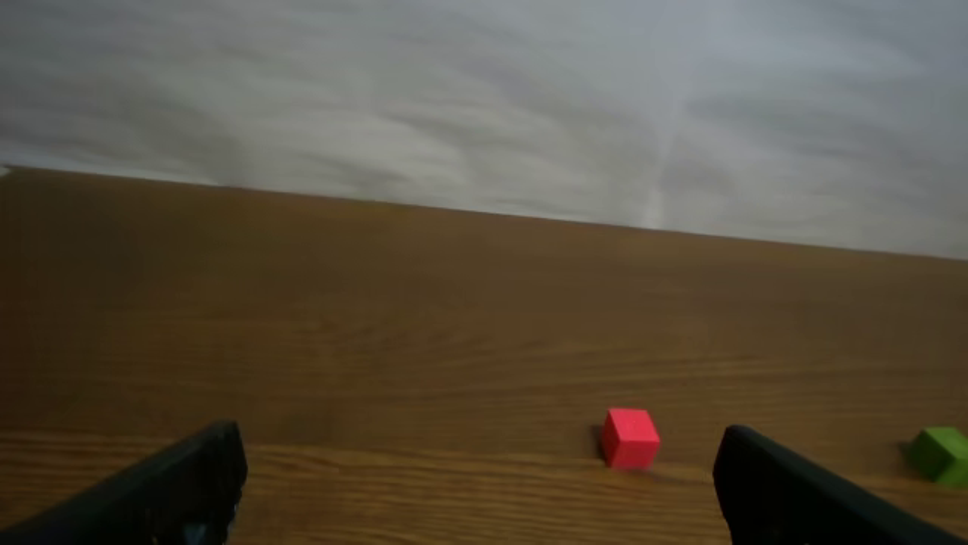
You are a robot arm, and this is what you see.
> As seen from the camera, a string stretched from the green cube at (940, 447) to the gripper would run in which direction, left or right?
Left.
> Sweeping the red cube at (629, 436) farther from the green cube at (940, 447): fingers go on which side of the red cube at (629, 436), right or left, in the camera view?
Right.
